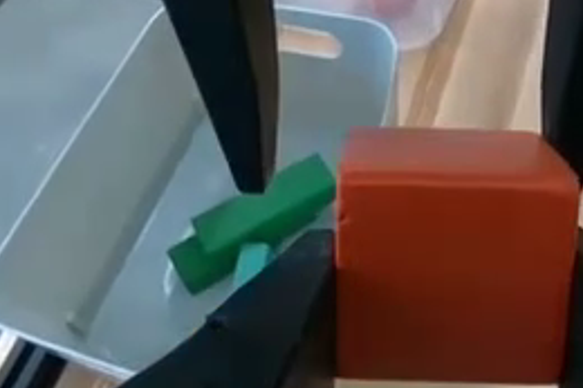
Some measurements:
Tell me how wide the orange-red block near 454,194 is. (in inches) 1.2 in
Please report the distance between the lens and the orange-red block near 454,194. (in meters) 0.090 m
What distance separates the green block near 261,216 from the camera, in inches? 14.4 in
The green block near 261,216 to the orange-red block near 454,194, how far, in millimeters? 286 mm
